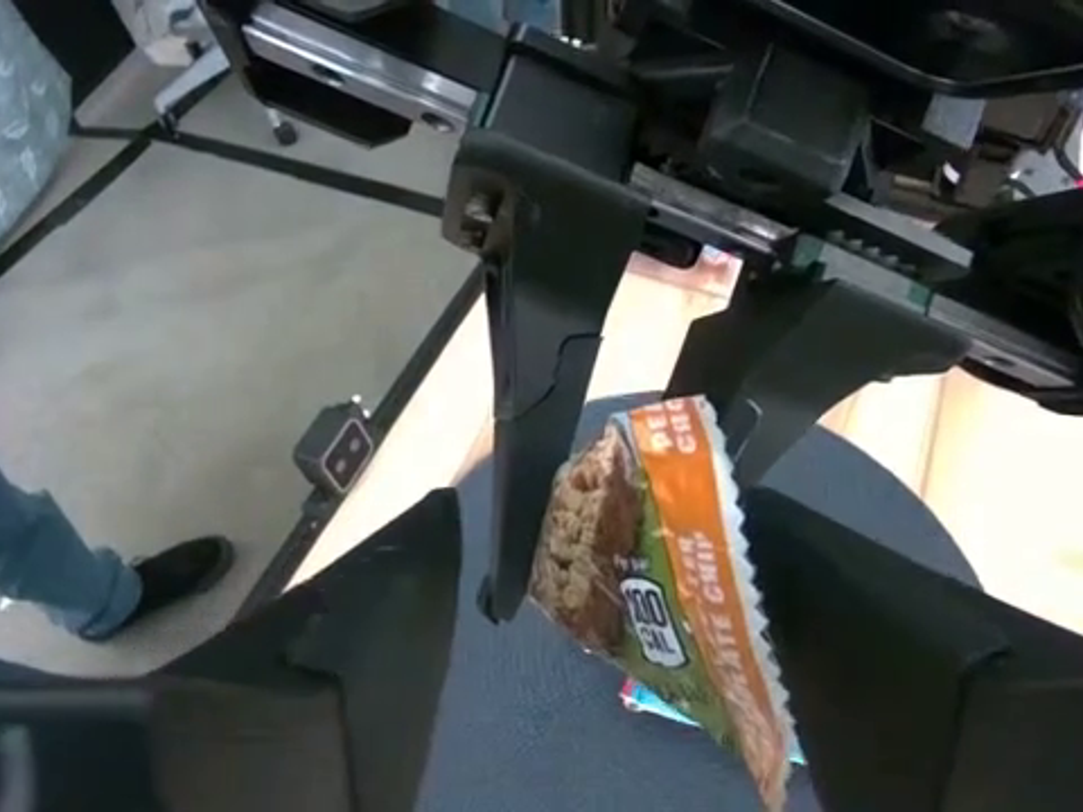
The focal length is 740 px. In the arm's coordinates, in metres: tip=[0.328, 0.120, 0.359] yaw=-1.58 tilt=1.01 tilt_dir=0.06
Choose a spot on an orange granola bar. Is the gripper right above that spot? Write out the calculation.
Orange granola bar: pixel (668, 562)
Spot straight below the gripper: (617, 524)
Gap right in the picture ≈ 0.005 m
Gap up in the picture ≈ -0.018 m
Picture right, in the arm's axes = (cos(yaw), sin(yaw)) = (cos(-1.58), sin(-1.58)) = (-0.009, -1.000)
Picture up, in the arm's axes = (-sin(yaw), cos(yaw)) = (1.000, -0.009)
Move = gap right · picture right + gap up · picture up = 0.005 · (-0.009, -1.000) + (-0.018) · (1.000, -0.009) = (-0.018, -0.005) m
Goal = tip + move = (0.328, 0.120) + (-0.018, -0.005) = (0.310, 0.115) m
Distance to move = √((-0.018)² + (-0.005)²) = 0.019 m
Lined up (within 0.02 m)? 0.019 < 0.02, so yes
